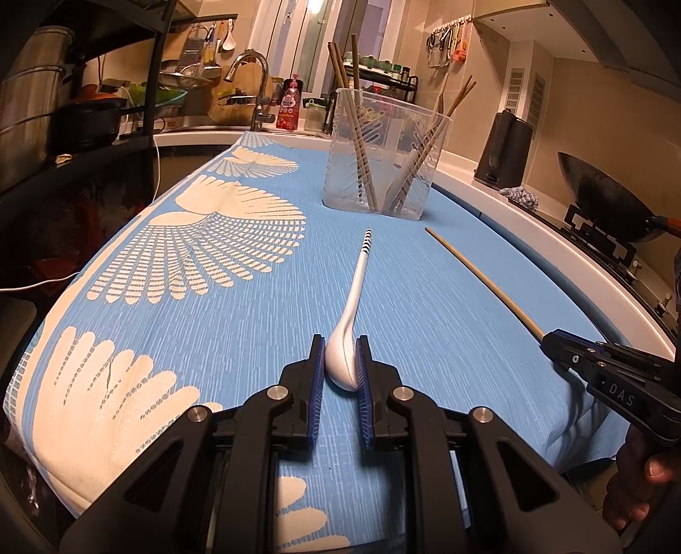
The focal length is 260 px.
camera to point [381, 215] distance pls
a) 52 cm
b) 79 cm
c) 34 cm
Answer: c
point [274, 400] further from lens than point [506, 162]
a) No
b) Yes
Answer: a
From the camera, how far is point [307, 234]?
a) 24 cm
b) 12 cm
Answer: a
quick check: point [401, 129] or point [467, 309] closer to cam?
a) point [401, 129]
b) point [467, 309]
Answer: b
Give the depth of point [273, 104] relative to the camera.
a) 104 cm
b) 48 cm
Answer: a
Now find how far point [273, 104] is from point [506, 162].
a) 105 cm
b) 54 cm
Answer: a
